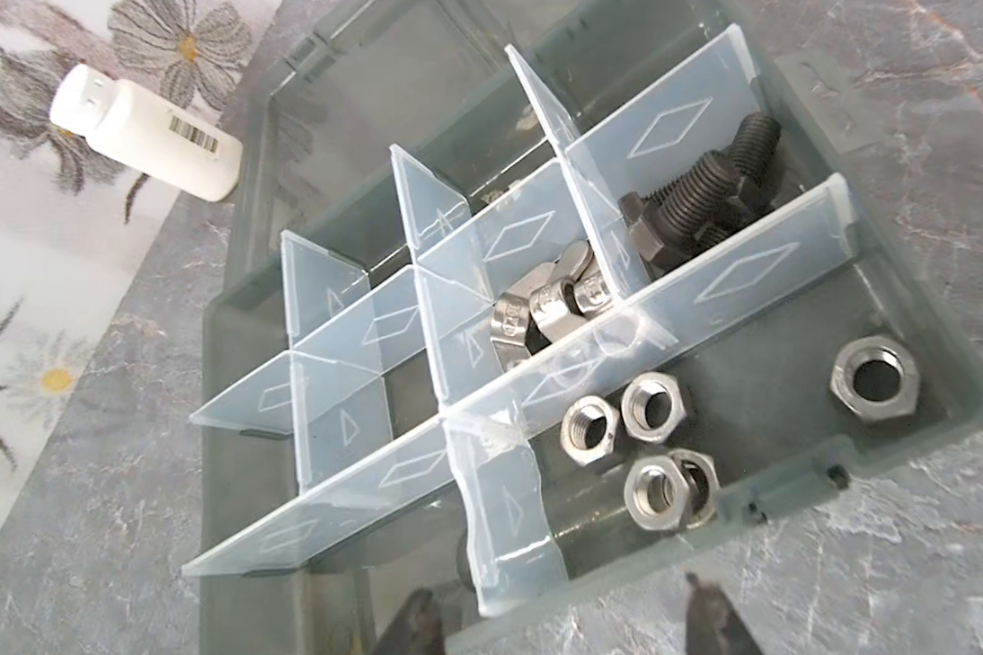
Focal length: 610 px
Is the x-value of the white bottle at [128, 121] larger than that of the silver nut at [876, 376] in the image?
[a] no
[b] yes
Answer: a
Is the x-value of the silver nut at [876, 376] larger than that of the white bottle at [128, 121] in the image?
[a] yes
[b] no
Answer: a
If the screen darkens row by row starting at the bottom, which of the white bottle at [128, 121] or the silver nut at [876, 376] goes dark first?
[a] the white bottle
[b] the silver nut
Answer: b
